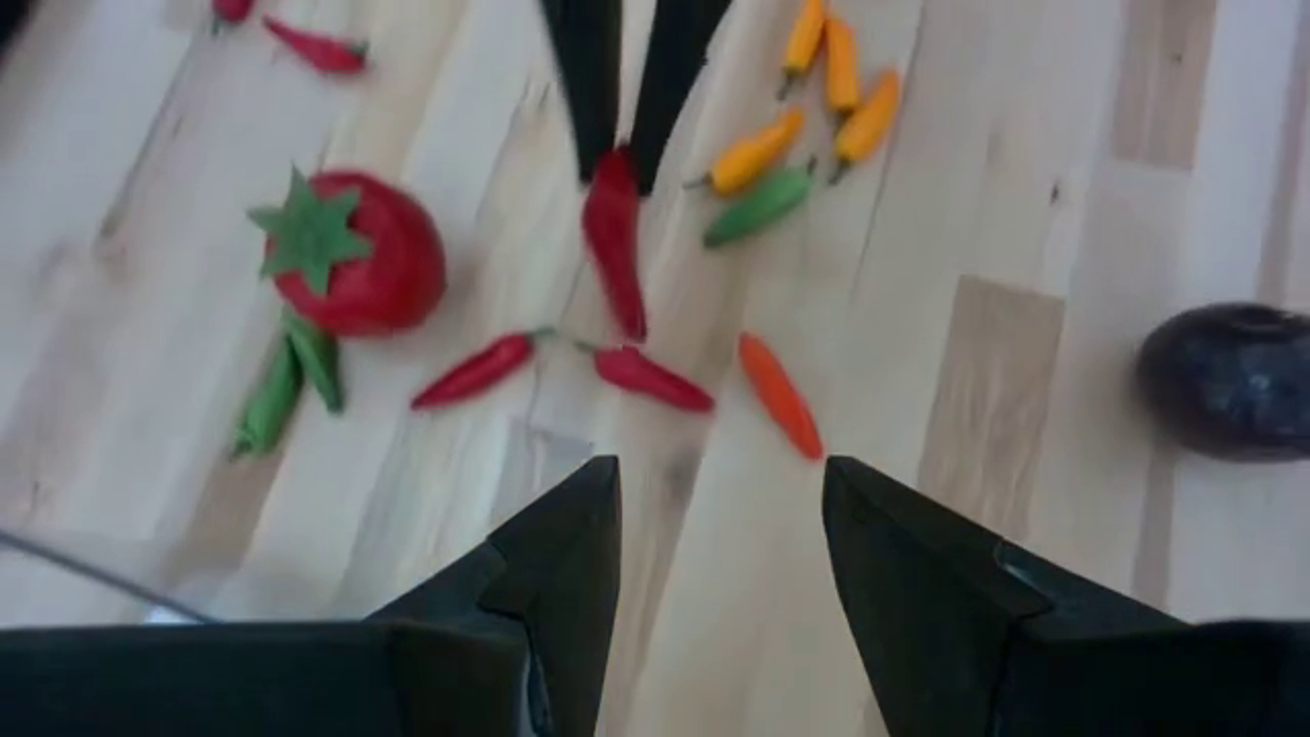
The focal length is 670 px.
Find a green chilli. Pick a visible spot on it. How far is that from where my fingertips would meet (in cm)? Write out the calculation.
Where the fingertips would meet: at (723, 491), depth ~ 11.0 cm
Green chilli: at (780, 193), depth ~ 29.0 cm
Forward = object depth - fingertip depth = 29.0 - 11.0 = 18.0 cm
Right of the fingertips ~ 4.2 cm
Down from the fingertips ~ -9.9 cm
Total distance = sqrt(forward**2 + right**2 + down**2) = sqrt(18.0**2 + 4.2**2 + (-9.9)**2) = 21.0 cm
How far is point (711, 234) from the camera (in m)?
0.294
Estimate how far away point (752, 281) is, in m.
0.294
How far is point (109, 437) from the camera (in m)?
0.293
